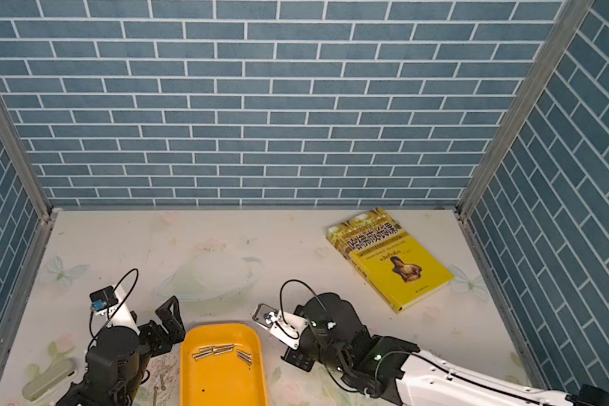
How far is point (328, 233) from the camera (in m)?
1.150
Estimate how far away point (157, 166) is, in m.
1.168
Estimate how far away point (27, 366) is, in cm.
94.1
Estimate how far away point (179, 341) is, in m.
0.735
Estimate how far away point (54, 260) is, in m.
1.119
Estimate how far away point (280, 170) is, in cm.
116.9
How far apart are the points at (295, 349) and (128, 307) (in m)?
0.281
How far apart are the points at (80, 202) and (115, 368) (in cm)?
78.8
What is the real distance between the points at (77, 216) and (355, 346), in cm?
89.5
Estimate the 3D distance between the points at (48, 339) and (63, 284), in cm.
14.8
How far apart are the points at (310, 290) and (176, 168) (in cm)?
67.8
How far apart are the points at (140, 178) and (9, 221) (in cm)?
33.9
